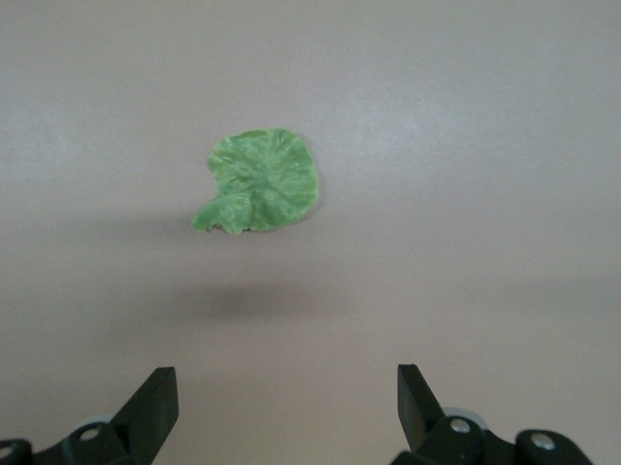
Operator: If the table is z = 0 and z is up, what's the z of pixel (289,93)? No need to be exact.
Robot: Relative to the table, the height of pixel (289,93) is 0 millimetres.
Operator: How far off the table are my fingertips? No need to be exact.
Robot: The tool tip's height over the table is 237 millimetres.
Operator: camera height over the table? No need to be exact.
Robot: The camera is 389 millimetres above the table.
